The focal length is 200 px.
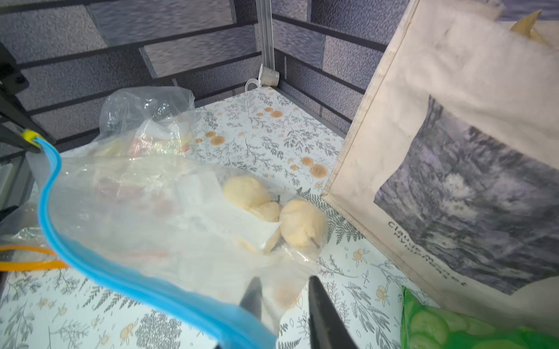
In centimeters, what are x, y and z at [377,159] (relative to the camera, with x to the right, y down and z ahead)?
(13.8, -2.2, 28.4)

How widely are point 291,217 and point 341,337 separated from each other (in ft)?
0.81

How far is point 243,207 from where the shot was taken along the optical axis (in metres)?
0.34

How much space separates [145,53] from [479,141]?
736 millimetres

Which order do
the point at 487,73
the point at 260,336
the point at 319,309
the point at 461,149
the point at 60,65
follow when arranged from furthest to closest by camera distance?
the point at 60,65, the point at 461,149, the point at 487,73, the point at 260,336, the point at 319,309

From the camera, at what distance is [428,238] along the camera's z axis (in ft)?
0.83

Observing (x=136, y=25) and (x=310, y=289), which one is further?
(x=136, y=25)

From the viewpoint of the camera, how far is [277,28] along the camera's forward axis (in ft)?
2.16

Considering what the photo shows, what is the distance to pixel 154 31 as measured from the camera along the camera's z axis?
538mm

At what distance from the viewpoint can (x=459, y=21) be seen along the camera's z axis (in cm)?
16.1

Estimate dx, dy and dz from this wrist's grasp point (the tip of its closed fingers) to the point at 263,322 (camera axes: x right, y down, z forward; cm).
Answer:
(-2.7, 13.6, 17.2)

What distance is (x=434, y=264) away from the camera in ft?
0.91

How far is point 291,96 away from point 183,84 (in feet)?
1.23

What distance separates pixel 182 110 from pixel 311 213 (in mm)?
466

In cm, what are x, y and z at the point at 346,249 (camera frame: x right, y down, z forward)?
(11.1, 11.9, 33.8)

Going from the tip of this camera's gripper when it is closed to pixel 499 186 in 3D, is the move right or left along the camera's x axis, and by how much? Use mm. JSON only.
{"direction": "right", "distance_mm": 172}

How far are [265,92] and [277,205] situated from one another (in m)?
0.52

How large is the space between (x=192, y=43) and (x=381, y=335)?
785 millimetres

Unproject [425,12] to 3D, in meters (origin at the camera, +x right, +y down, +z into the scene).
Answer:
(0.142, -0.152, 0.195)

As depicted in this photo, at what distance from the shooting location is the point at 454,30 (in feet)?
0.54

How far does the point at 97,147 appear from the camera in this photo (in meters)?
0.52

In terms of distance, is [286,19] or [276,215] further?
[286,19]

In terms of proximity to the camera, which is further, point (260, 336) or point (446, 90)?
point (446, 90)

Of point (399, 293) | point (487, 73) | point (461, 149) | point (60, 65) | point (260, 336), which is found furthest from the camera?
point (60, 65)

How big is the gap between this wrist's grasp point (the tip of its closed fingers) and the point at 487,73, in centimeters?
19.4

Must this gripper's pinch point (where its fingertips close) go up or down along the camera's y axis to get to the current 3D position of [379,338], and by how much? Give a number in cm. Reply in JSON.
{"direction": "down", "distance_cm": 15.0}

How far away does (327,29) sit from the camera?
1.652 ft
